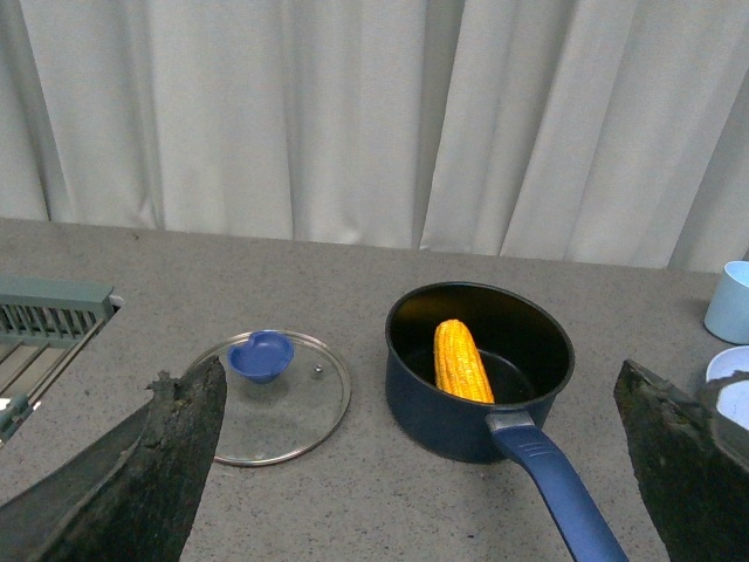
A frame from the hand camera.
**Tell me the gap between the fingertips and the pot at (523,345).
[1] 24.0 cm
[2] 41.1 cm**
2

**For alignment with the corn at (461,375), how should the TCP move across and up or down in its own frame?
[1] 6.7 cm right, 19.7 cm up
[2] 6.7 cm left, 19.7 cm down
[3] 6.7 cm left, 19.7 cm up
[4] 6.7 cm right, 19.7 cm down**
4

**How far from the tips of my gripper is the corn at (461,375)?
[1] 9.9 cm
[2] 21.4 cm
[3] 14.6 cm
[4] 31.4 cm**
4

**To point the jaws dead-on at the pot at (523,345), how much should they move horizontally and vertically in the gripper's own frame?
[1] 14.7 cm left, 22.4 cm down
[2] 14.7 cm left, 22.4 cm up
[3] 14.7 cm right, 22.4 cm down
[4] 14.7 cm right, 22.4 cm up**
3

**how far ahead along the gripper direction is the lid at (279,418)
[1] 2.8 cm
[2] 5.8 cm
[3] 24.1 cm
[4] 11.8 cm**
3

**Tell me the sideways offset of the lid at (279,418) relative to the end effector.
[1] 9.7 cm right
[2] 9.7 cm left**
2

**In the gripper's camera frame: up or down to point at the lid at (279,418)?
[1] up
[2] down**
2

